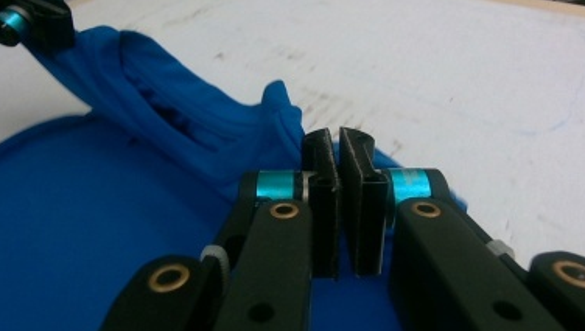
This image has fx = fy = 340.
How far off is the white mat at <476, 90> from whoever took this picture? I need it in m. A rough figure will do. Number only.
0.27

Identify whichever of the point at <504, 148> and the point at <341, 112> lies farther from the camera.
point at <341, 112>

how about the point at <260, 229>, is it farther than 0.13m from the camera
no

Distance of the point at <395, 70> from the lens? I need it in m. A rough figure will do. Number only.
0.30

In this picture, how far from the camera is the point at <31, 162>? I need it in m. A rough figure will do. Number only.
0.26

